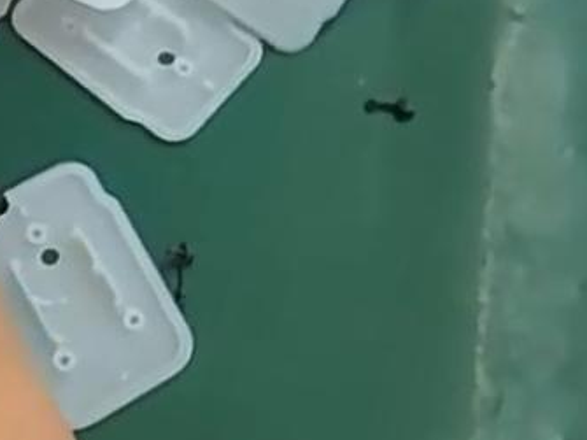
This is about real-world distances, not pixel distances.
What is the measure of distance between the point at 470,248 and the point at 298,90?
0.226 feet

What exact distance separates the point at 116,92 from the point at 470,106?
10.3 centimetres

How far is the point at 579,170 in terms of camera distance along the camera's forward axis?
0.338m

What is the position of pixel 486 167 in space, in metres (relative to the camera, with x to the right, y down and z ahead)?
(0.055, -0.015, 0.338)

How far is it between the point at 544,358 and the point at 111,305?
116mm

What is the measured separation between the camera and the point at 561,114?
13.64 inches

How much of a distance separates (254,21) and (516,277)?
0.353 feet

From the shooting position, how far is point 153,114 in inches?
13.51

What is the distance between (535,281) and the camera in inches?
12.81

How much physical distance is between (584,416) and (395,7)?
0.131m

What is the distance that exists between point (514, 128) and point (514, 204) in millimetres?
25

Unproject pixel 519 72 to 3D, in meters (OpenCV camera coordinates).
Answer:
(0.067, -0.043, 0.350)

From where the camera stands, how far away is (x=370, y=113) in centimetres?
34.6

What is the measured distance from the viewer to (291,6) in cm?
35.4

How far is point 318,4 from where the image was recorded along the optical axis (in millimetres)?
355

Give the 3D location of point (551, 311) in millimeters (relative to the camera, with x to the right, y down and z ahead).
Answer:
(69, 24, 322)

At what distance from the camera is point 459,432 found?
1.008 ft

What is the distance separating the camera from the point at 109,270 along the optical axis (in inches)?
12.74
